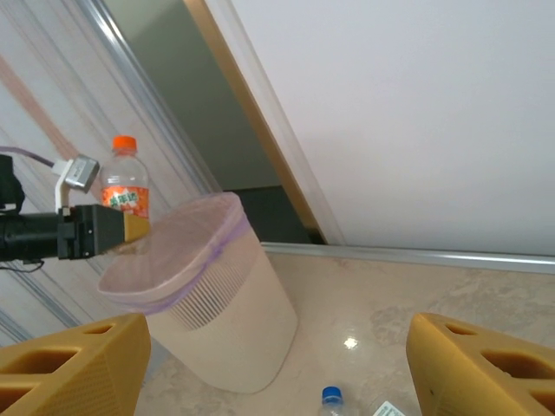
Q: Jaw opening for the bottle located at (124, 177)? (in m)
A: 0.056 metres
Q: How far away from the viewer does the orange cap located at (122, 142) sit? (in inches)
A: 17.7 inches
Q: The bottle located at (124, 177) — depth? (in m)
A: 0.429 metres
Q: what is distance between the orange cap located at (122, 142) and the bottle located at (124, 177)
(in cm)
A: 5.3 centimetres
